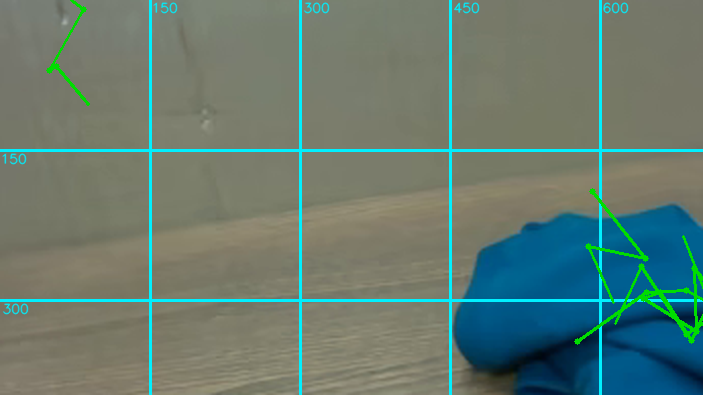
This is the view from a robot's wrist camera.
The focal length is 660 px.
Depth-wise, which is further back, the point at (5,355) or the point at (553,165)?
the point at (553,165)
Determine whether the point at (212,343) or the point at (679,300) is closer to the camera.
the point at (679,300)
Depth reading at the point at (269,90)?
60.5 centimeters
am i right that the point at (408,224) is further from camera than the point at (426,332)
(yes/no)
yes
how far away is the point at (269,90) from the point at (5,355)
30.8 centimeters
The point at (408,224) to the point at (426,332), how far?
16.3 centimeters
